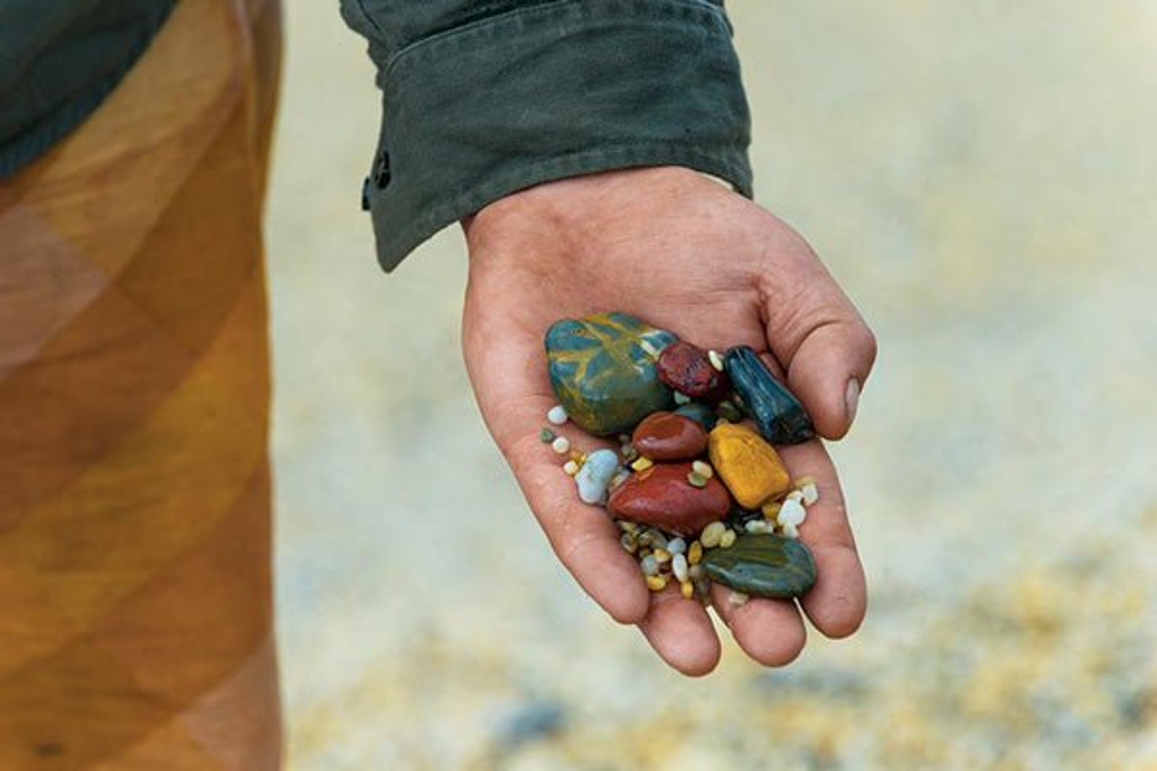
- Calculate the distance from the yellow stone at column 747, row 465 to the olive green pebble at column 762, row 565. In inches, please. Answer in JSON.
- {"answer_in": 1.3}
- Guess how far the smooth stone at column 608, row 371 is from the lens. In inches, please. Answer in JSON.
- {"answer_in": 23.4}
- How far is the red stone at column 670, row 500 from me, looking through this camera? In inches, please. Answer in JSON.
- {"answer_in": 22.9}
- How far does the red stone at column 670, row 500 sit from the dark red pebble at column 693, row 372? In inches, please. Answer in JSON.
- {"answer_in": 1.5}
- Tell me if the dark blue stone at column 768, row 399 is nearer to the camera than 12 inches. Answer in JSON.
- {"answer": false}
